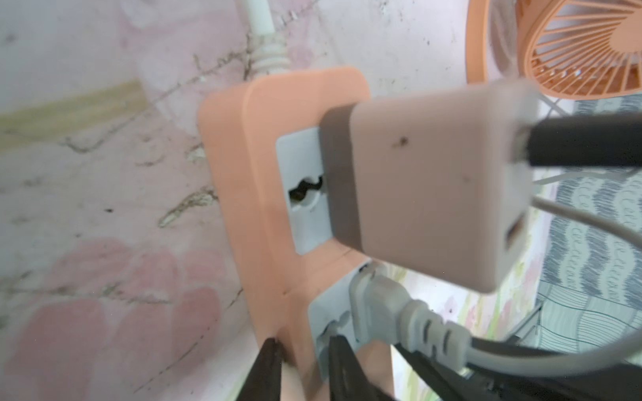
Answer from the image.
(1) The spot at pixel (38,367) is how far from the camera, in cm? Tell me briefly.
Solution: From where the picture was taken, the spot at pixel (38,367) is about 6.5 cm away.
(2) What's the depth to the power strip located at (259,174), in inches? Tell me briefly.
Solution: The camera is separated from the power strip located at (259,174) by 2.6 in.
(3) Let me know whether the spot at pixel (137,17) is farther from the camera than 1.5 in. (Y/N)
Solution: Y
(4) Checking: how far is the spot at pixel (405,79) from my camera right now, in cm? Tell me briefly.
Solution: The camera is separated from the spot at pixel (405,79) by 15.7 cm.
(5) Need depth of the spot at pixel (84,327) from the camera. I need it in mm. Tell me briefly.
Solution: Seen from the camera, the spot at pixel (84,327) lies at a depth of 71 mm.
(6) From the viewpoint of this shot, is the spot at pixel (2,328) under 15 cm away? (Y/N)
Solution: Y
